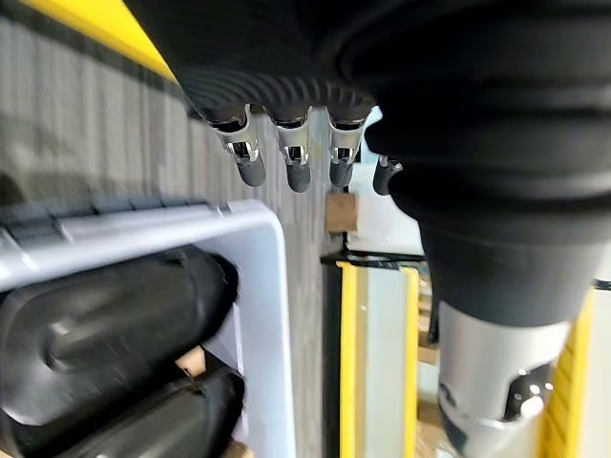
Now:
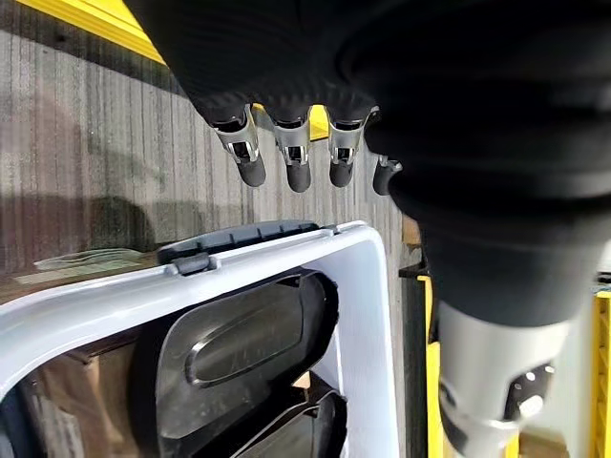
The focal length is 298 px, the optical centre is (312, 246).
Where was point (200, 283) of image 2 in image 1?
[45, 259]
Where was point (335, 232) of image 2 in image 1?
[225, 211]
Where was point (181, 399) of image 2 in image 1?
[39, 382]
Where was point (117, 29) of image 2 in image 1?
out of view
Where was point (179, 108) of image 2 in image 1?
[65, 64]
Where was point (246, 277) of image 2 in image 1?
[109, 252]
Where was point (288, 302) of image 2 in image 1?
[178, 283]
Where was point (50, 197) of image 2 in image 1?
out of view
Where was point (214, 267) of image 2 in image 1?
[65, 241]
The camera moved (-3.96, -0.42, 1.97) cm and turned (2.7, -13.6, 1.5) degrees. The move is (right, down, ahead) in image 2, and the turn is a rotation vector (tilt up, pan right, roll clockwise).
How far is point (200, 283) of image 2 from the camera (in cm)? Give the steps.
Match in image 1: (45, 259)
Lens distortion: small
Corrected for the turn = (45, 259) rotated by (-2.7, 13.6, -1.5) degrees = (152, 275)
Parallax in x = 152 - 200 = -48 px
Pixels from centre = 152 - 312 = -160 px
Depth = (focal length * move right - pixels from centre * move ahead) / parallax = (298 * (-3.96) - (-160) * 1.97) / (-48) = (-1180.08 - (-315.2)) / (-48) = -864.88 / (-48) = 18.0 cm
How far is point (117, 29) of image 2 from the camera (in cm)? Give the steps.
Match in image 1: out of view, so can't triangulate
Depth ≈ 41.8 cm
